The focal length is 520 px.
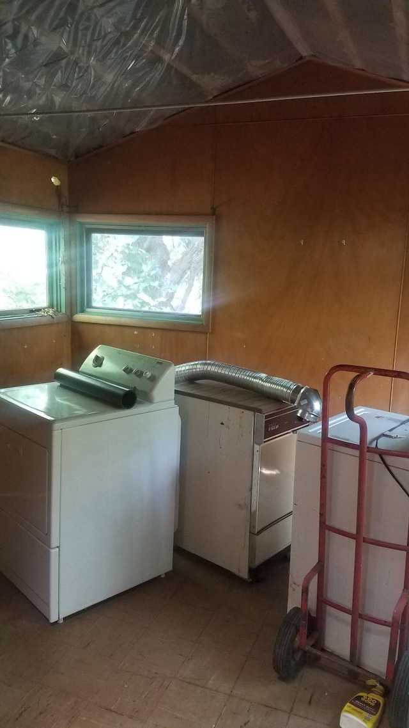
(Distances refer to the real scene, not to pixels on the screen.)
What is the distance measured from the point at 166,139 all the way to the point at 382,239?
1592 mm

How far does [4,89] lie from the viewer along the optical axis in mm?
2678

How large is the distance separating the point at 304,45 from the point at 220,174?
87cm

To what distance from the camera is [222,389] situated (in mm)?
2746

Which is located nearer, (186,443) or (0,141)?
(186,443)

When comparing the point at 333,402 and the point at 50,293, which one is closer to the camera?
the point at 333,402

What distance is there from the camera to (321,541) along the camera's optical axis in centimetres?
194

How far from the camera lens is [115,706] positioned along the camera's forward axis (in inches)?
71.9

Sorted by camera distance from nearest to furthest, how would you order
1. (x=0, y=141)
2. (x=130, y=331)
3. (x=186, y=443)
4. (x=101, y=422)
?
(x=101, y=422) < (x=186, y=443) < (x=0, y=141) < (x=130, y=331)

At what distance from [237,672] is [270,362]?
187cm

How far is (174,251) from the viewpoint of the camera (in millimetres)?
3652

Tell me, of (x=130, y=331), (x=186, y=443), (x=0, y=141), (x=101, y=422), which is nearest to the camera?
(x=101, y=422)

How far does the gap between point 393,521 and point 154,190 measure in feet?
8.80

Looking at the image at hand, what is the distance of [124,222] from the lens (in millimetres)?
3686

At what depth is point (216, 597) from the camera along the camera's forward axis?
2473mm

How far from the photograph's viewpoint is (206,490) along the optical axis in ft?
8.69

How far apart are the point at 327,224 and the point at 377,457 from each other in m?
1.79

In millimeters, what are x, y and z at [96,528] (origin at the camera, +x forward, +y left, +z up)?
(2275, 470, -716)

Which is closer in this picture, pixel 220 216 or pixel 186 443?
pixel 186 443

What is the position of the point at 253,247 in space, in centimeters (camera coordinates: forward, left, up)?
(337, -32, 75)

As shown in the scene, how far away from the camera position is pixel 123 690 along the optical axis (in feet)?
6.23

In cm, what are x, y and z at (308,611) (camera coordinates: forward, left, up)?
(197, -39, -94)

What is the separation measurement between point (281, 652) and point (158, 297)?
2.48m
